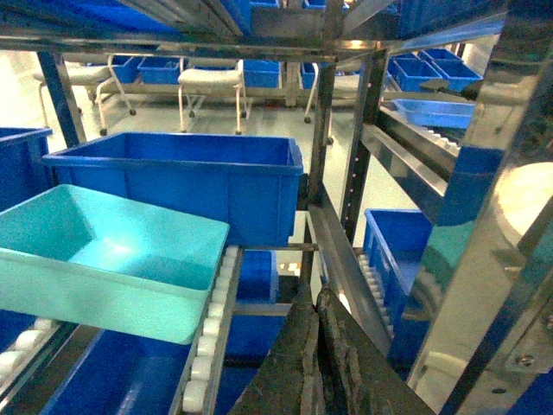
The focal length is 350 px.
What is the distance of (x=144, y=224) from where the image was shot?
66.2 centimetres

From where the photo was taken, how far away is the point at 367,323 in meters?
0.446

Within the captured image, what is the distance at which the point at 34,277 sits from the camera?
0.441 metres

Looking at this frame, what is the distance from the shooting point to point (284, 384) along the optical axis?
0.064 meters

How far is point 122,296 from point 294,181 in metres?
0.359

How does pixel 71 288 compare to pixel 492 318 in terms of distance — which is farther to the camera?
pixel 71 288

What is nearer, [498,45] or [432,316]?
[498,45]

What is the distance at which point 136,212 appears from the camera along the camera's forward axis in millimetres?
656

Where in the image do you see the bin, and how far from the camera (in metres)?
(103,258), 0.632 metres

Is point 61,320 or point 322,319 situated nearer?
point 322,319

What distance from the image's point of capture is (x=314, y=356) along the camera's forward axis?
0.083 m

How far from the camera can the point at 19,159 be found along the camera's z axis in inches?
33.61

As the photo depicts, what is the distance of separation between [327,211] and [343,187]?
8.29 inches

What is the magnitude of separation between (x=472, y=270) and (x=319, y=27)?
66.0cm

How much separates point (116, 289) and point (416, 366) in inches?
14.60

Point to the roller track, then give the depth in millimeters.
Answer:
(211, 323), 479 millimeters

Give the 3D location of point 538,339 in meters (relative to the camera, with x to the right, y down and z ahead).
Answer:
(0.199, 0.099, 0.270)

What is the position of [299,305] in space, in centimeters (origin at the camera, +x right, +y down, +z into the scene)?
(0.4, 2.3, 8.7)

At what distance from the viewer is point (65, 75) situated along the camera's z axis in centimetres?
86.4
